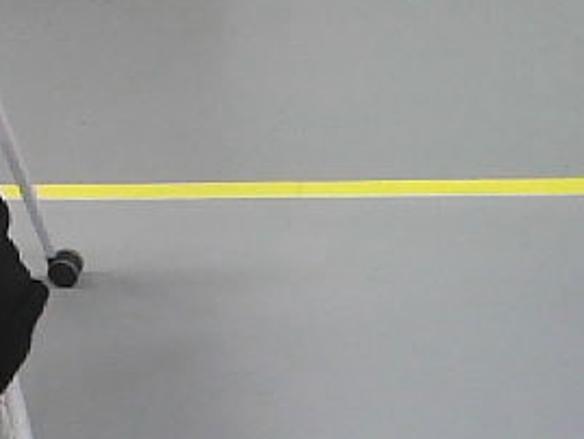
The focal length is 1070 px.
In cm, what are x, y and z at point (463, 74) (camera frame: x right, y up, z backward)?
(35.8, 30.1, -230.1)

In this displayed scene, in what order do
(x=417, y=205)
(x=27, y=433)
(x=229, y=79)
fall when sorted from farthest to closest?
(x=229, y=79)
(x=417, y=205)
(x=27, y=433)

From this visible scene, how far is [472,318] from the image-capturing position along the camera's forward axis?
159.1 cm

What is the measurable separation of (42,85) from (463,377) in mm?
1291

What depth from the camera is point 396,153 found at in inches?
80.19

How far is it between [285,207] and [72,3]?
1.17 meters

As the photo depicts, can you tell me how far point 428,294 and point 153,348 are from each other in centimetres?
42.7

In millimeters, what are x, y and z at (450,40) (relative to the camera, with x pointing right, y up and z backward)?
(353, 399, -2462)

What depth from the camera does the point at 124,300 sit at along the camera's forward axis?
1.68 meters

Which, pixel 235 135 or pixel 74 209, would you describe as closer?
pixel 74 209

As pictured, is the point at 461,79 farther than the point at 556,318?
Yes

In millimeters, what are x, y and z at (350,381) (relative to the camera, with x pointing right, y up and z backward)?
(81, -225, -1488)

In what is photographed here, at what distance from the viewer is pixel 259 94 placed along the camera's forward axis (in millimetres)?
2283

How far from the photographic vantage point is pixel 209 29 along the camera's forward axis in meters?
2.59

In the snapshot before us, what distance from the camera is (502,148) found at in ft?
6.63

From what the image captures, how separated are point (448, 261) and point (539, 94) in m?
0.63

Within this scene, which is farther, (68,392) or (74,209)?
(74,209)

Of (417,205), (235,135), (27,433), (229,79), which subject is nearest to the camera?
(27,433)

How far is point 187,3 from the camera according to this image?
2.74 meters

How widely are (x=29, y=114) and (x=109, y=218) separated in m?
0.49

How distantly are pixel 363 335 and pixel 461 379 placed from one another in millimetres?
165

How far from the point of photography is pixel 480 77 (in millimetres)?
2286

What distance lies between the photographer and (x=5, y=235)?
1037 mm
